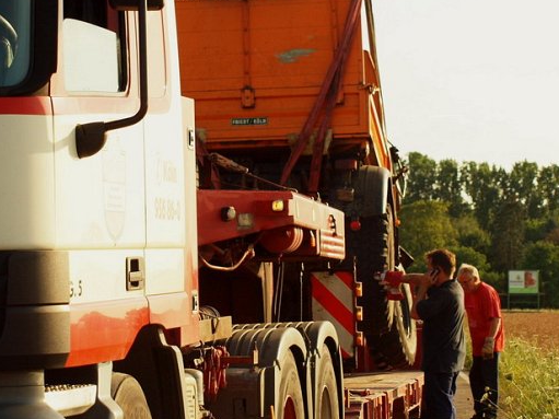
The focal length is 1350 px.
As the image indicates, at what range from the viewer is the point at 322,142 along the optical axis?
37.2 feet

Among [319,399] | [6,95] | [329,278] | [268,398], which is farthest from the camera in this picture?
[329,278]

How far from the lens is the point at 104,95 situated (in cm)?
490

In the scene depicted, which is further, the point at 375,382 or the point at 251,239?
the point at 375,382

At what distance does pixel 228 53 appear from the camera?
1157cm

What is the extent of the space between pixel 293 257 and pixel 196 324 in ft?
9.57

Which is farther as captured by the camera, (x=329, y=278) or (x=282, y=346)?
(x=329, y=278)

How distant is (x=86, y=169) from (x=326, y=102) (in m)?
6.81

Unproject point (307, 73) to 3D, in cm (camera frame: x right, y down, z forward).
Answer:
(24, -114, 1138)

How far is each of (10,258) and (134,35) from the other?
1330 millimetres

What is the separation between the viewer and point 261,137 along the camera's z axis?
11460mm

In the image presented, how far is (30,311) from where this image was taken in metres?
4.22

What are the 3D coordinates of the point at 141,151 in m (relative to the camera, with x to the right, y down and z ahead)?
(-0.55, -0.23, 5.34)

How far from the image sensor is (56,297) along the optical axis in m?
4.29

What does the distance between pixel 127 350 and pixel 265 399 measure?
7.26ft

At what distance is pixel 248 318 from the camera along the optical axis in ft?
29.5

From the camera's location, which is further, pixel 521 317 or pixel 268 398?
pixel 521 317

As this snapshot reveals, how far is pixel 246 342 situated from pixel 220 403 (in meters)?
0.47

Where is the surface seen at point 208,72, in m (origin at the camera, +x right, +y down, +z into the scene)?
(-0.61, -1.17, 11.60)

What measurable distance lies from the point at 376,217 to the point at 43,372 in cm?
803

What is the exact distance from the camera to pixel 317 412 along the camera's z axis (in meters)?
8.30

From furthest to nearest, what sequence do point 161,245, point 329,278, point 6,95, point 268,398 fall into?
point 329,278 > point 268,398 > point 161,245 > point 6,95

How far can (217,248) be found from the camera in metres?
7.59
